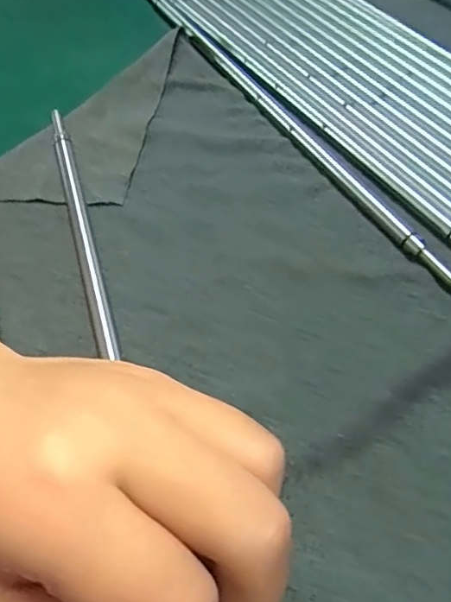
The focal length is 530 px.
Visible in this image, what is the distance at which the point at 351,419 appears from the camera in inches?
6.62

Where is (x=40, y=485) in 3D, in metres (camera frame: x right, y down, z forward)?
(-0.036, 0.036, 0.107)

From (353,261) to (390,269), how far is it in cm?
1.5

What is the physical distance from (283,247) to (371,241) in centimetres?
3.6

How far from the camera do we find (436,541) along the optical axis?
0.504 feet

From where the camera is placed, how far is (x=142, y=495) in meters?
0.114

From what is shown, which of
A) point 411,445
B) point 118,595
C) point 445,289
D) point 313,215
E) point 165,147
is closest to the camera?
point 118,595

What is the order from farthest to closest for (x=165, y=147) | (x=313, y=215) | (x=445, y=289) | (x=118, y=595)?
(x=165, y=147) → (x=313, y=215) → (x=445, y=289) → (x=118, y=595)

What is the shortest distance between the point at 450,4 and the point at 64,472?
335 millimetres

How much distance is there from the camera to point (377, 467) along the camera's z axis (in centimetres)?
16.6

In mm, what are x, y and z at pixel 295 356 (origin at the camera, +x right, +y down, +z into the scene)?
(24, 19, 188)

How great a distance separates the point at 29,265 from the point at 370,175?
151 mm

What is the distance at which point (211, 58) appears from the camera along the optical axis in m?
0.288

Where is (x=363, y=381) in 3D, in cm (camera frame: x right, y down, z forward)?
(4.6, 2.7, 17.8)

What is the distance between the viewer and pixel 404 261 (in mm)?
209

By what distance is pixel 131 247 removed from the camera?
0.219 m

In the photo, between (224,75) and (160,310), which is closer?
(160,310)

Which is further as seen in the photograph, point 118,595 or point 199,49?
point 199,49

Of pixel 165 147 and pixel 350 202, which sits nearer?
pixel 350 202

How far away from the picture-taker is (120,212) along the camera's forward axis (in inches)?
9.07

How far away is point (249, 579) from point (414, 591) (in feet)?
0.197

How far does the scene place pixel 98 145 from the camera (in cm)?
25.3
